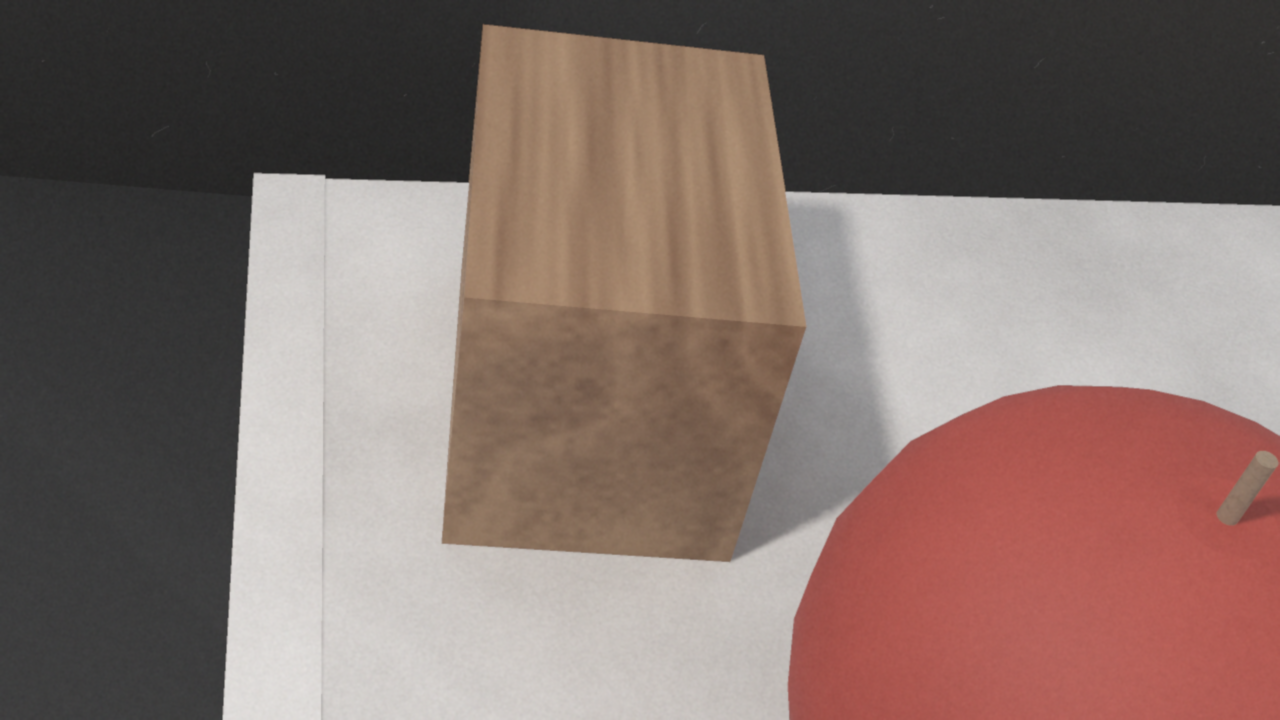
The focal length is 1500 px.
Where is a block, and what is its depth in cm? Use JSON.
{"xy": [618, 299], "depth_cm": 21.1}
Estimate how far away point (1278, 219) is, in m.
0.35
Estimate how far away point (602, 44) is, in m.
0.26
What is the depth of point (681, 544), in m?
0.25
